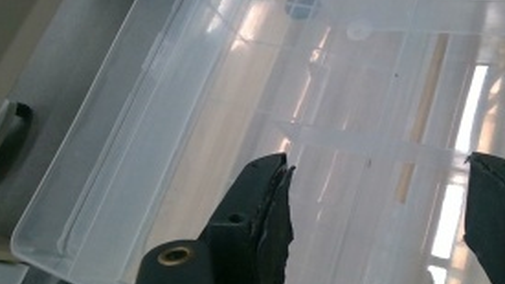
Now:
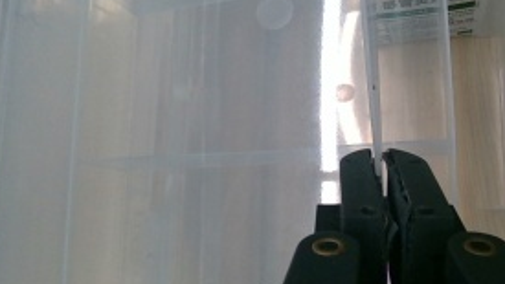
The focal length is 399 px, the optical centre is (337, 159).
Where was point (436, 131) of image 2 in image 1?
out of view
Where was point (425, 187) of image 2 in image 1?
on the gripper
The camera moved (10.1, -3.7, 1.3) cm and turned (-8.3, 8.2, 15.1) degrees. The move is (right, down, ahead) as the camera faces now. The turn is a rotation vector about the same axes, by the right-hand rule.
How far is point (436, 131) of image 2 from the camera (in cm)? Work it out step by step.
Match in image 1: out of view, so can't triangulate
Depth by eye ≈ 27.4 cm
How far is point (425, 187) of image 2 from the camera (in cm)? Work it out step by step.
Match in image 1: it moves with the camera, so can't triangulate
Depth by eye ≈ 9.1 cm
